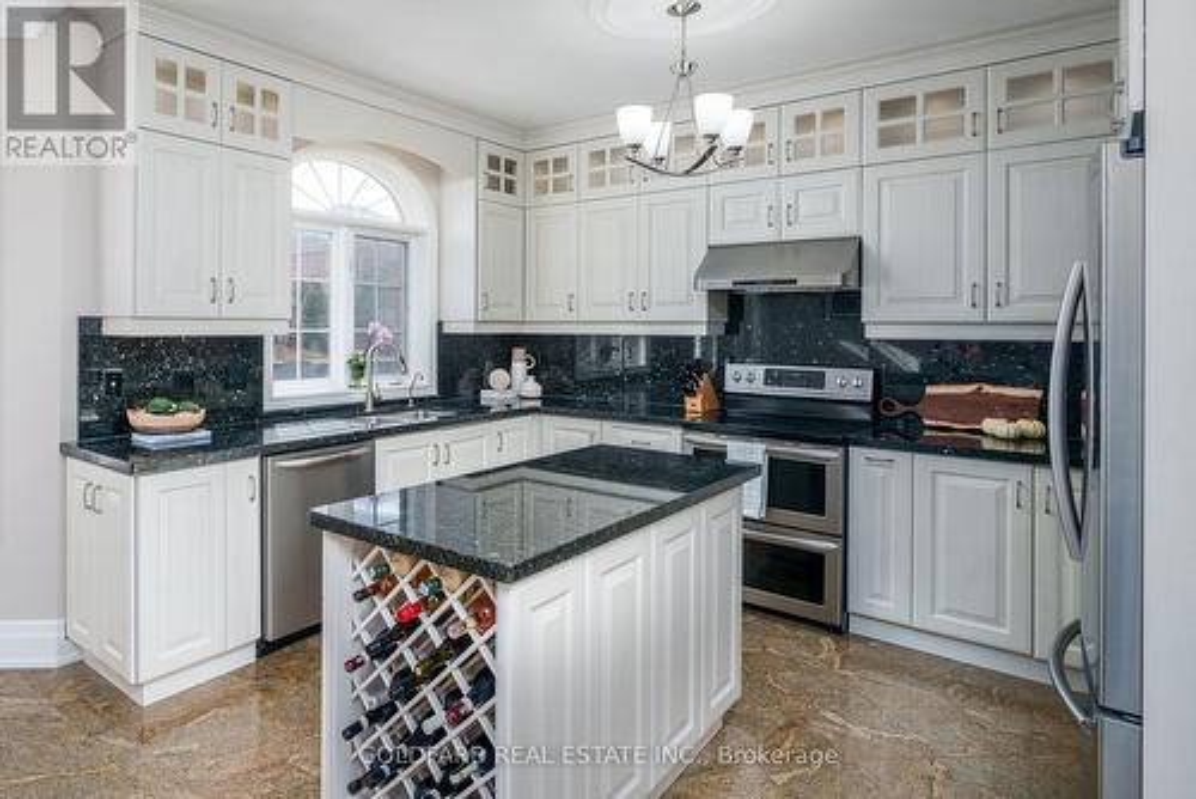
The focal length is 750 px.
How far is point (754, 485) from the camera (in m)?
3.559
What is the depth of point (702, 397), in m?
4.119
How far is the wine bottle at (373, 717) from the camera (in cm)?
181.5
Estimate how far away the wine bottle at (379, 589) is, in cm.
184.4
